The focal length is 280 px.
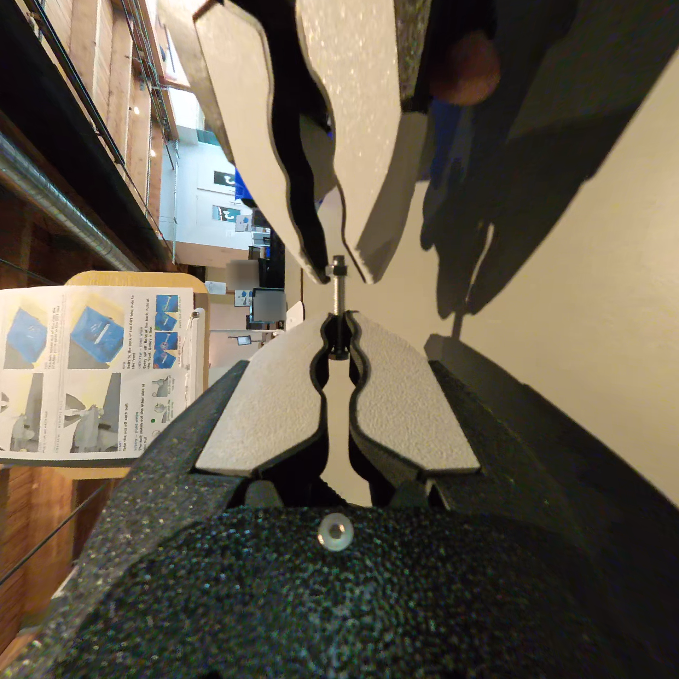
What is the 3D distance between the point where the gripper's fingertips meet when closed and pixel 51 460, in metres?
0.59

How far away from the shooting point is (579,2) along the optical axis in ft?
0.29

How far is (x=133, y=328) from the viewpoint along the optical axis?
0.48 metres

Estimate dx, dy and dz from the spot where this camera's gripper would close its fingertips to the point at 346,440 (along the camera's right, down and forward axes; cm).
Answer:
(0.6, 10.3, 11.9)

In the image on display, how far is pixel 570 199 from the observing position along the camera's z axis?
9.1 cm

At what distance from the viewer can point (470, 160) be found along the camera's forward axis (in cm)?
13.0

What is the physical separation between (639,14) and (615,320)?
8.2 centimetres

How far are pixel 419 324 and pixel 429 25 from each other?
0.12 m

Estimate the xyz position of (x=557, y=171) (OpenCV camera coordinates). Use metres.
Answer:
(0.072, -0.056, 0.094)

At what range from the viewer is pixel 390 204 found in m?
0.09

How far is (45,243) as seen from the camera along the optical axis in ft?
10.97

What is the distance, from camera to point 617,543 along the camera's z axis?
7.8 cm

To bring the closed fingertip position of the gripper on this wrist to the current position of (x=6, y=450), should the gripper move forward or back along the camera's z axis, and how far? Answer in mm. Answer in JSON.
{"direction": "forward", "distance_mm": 320}

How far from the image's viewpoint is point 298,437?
0.231 ft

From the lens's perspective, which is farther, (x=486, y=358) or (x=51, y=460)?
(x=51, y=460)

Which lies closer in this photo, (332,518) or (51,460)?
(332,518)

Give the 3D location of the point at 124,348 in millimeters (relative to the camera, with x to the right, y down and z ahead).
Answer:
(-356, 15, 472)

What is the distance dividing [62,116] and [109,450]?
3528mm

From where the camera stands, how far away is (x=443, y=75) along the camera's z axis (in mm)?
86

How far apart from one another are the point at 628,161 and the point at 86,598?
0.499 ft

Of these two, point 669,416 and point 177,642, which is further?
point 669,416

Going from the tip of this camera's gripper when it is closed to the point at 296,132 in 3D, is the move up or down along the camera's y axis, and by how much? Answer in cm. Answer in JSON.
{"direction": "up", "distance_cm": 6.6}

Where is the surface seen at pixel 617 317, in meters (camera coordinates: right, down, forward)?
(0.077, -0.006, 0.079)

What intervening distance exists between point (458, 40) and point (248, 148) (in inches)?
2.83

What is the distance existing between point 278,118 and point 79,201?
175.33 inches

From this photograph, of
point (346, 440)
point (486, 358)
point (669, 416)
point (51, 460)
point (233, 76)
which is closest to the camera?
point (669, 416)

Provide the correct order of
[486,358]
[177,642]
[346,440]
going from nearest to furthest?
[177,642] < [486,358] < [346,440]
